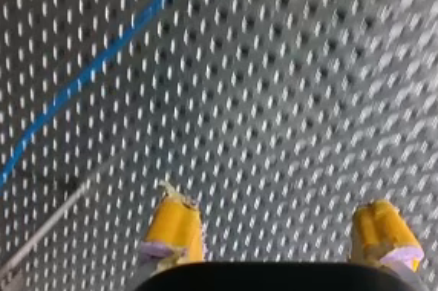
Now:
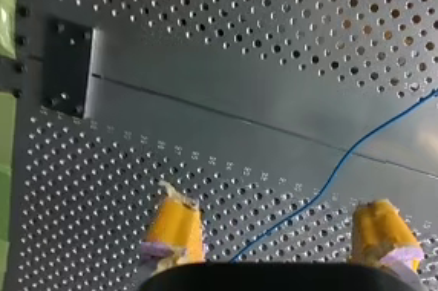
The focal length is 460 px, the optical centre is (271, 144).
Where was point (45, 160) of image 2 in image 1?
out of view
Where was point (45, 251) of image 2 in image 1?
out of view
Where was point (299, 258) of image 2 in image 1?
[307, 42]
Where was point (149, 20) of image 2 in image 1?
out of view
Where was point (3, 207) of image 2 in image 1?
out of view
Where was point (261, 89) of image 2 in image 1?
out of view
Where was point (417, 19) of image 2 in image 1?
out of view
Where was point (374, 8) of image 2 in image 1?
out of view
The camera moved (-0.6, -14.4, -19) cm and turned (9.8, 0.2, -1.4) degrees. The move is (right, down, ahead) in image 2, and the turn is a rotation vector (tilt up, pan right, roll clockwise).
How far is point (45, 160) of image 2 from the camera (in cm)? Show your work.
In image 1: out of view, so can't triangulate
Depth ≈ 53.9 cm
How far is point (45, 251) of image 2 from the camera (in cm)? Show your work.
In image 1: out of view, so can't triangulate
Depth ≈ 57.8 cm
